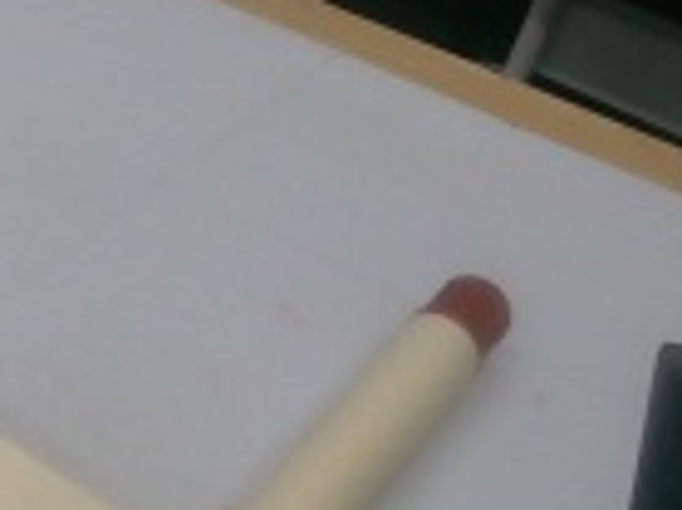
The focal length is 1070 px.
How far off is the spot at (502, 262) from the red-tipped handle @ (365, 438) in cm? Return JSON.
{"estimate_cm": 11.4}
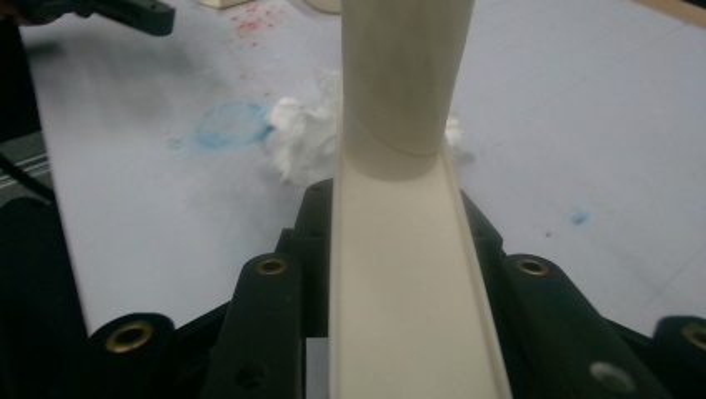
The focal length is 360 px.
How far off is the spot at (588, 49) from the scraps @ (303, 138) in cm? Return JSON.
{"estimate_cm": 24.9}
